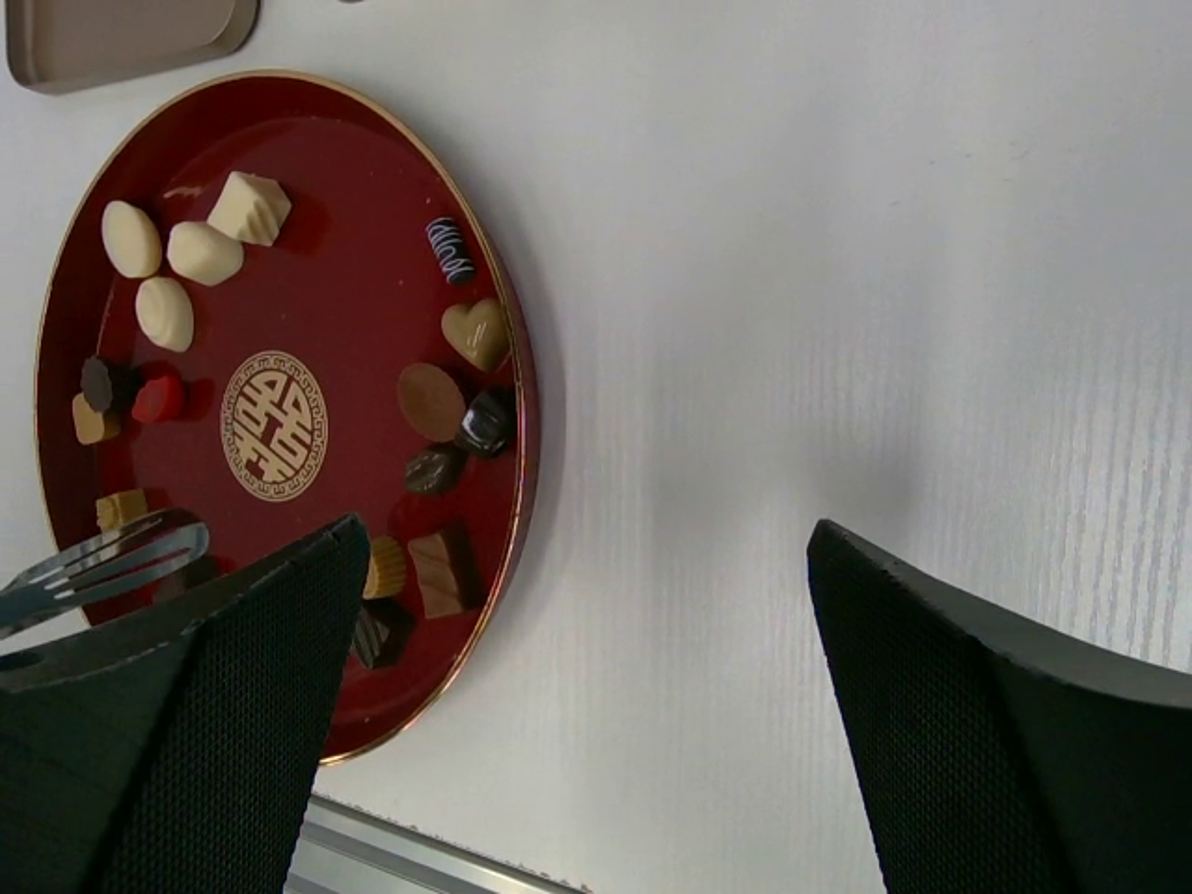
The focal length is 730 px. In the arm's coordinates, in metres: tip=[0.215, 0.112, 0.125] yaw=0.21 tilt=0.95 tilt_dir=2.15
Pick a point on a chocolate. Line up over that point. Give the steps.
Chocolate: at (490, 419)
Spot straight below the gripper: (737, 495)
Offset right in the image ~ -0.083 m
Offset up in the image ~ 0.026 m
Image right, in the arm's axes = (cos(yaw), sin(yaw)) = (cos(0.21), sin(0.21)) = (0.978, 0.208)
Image up, in the arm's axes = (-sin(yaw), cos(yaw)) = (-0.208, 0.978)
Move = offset right * image right + offset up * image up = -0.083 * (0.978, 0.208) + 0.026 * (-0.208, 0.978) = (-0.087, 0.008) m
New position = tip + move = (0.215, 0.112) + (-0.087, 0.008) = (0.128, 0.120) m
Distance to move = sqrt((-0.087)**2 + 0.008**2) = 0.087 m
Lined up to begin with (within 0.02 m)? 0.087 >= 0.02, so no
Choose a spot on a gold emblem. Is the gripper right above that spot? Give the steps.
Gold emblem: at (274, 410)
Spot straight below the gripper: (737, 495)
Offset right in the image ~ -0.216 m
Offset up in the image ~ 0.031 m
Image right, in the arm's axes = (cos(yaw), sin(yaw)) = (cos(0.21), sin(0.21)) = (0.978, 0.208)
Image up, in the arm's axes = (-sin(yaw), cos(yaw)) = (-0.208, 0.978)
Move = offset right * image right + offset up * image up = -0.216 * (0.978, 0.208) + 0.031 * (-0.208, 0.978) = (-0.218, -0.015) m
New position = tip + move = (0.215, 0.112) + (-0.218, -0.015) = (-0.003, 0.097) m
Distance to move = sqrt((-0.218)**2 + (-0.015)**2) = 0.219 m
Lined up (within 0.02 m)? 0.219 >= 0.02, so no
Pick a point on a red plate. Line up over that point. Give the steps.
Red plate: at (349, 297)
Spot straight below the gripper: (737, 495)
Offset right in the image ~ -0.169 m
Offset up in the image ~ 0.079 m
Image right, in the arm's axes = (cos(yaw), sin(yaw)) = (cos(0.21), sin(0.21)) = (0.978, 0.208)
Image up, in the arm's axes = (-sin(yaw), cos(yaw)) = (-0.208, 0.978)
Move = offset right * image right + offset up * image up = -0.169 * (0.978, 0.208) + 0.079 * (-0.208, 0.978) = (-0.182, 0.042) m
New position = tip + move = (0.215, 0.112) + (-0.182, 0.042) = (0.033, 0.154) m
Distance to move = sqrt((-0.182)**2 + 0.042**2) = 0.187 m
Lined up to begin with (within 0.02 m)? 0.187 >= 0.02, so no
